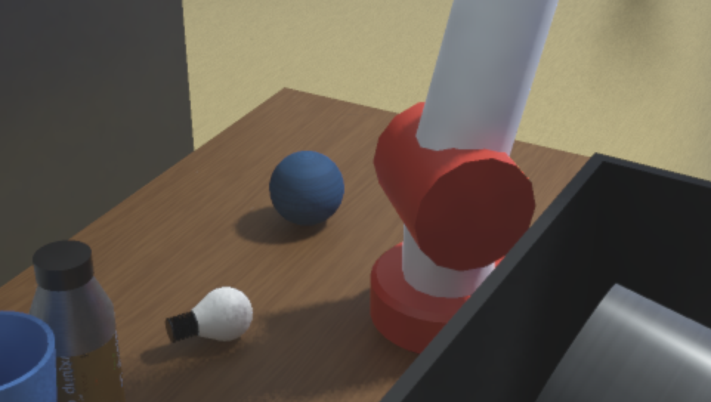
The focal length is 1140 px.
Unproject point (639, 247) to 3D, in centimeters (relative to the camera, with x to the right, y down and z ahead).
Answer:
(15.6, 2.6, 62.2)

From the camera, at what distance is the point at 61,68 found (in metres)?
0.99

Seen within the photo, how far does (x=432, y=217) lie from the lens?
0.68 metres

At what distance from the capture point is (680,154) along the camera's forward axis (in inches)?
94.65

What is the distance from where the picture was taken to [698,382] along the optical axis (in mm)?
400

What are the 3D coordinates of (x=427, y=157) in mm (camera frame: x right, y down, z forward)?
(44, -26, 689)

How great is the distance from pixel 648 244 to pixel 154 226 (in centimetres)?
40.7

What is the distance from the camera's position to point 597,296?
2.134ft

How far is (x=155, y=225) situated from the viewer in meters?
0.88

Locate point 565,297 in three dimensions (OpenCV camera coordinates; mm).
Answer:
(113, 52, 612)

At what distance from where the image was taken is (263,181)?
940 millimetres

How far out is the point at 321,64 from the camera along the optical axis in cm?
281.8

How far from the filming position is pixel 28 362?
1.988 feet
